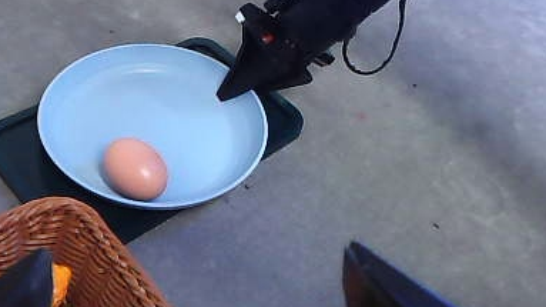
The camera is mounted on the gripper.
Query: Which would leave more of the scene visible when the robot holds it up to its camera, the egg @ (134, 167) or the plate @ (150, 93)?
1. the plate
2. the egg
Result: 2. the egg
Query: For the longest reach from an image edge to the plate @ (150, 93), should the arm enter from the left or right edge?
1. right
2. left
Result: 1. right
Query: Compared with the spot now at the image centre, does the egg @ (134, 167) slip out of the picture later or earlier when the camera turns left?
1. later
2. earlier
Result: 1. later
